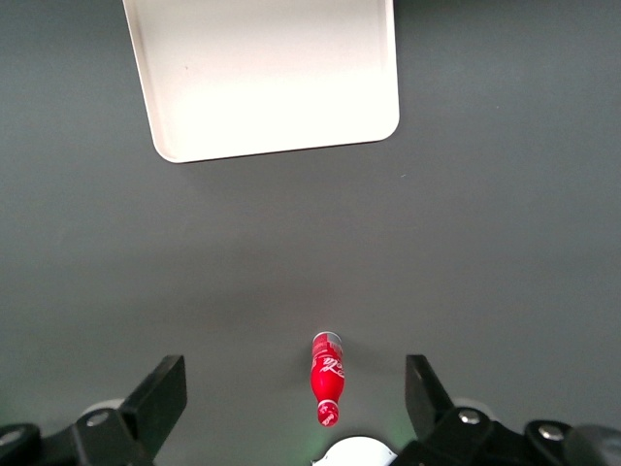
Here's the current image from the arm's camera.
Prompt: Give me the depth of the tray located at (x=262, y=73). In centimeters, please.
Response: I'd estimate 56 cm.

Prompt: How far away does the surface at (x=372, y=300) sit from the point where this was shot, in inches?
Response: Roughly 26 in from the viewpoint.

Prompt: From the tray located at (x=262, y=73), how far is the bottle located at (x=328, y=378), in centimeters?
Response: I get 46 cm.

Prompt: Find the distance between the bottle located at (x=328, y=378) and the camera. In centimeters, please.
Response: Roughly 55 cm.

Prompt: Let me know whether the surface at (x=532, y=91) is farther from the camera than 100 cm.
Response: No.

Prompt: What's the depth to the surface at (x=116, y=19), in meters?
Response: Maybe 0.54 m.

